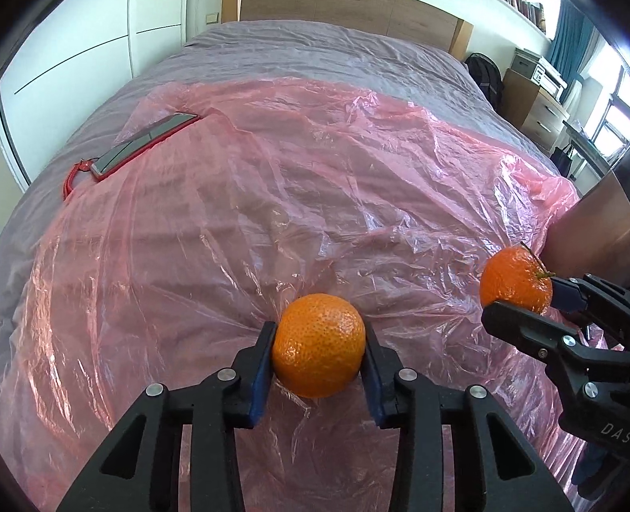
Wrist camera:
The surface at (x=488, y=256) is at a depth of 16.7 centimetres.
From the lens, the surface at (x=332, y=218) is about 16.0 centimetres away.
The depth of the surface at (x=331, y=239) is 15.2 centimetres.
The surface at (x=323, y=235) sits 15.3 centimetres from the camera.
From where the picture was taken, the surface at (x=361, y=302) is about 13.7 centimetres away.
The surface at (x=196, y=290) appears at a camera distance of 12.7 centimetres.
